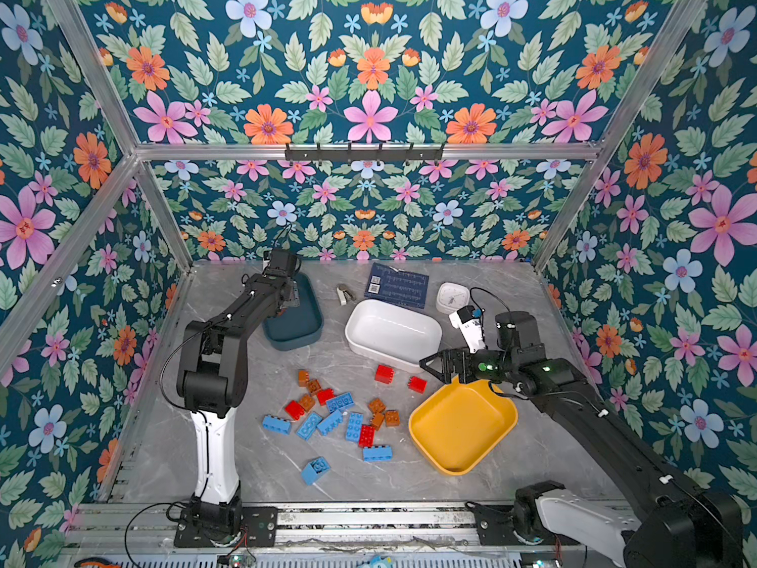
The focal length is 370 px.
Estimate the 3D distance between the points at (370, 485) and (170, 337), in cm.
68.2
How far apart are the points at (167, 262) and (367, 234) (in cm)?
63.8
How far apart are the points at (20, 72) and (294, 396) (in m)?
0.828
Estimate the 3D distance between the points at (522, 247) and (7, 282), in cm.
130.3
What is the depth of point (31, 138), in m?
0.665
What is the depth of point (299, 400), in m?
0.915
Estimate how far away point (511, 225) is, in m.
1.149
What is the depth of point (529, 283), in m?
1.174
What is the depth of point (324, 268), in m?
1.211
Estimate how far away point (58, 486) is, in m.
0.733
